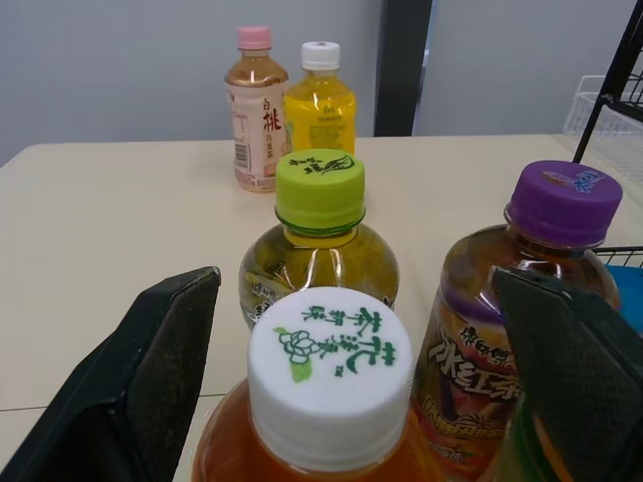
Can you tell me whether the white-capped amber tea seen at (330, 374) or pixel (491, 419) is closer to the camera?
Answer: The white-capped amber tea seen at (330, 374).
Let me check the distance from the white-capped amber tea seen at (330, 374) to pixel (220, 412). (in inches)
Answer: 1.5 in.
Distance, pixel (247, 148) to pixel (337, 169)? (in inches)
Answer: 11.3 in.
In terms of depth, which comes first from the camera: pixel (247, 148) or pixel (337, 169)?
Answer: Pixel (337, 169).
What's the depth to pixel (220, 412)? (in inches)
Answer: 3.4 in.
I need the depth offset of pixel (276, 127) relative to pixel (479, 350), please. (in inches)
Answer: 9.7 in.
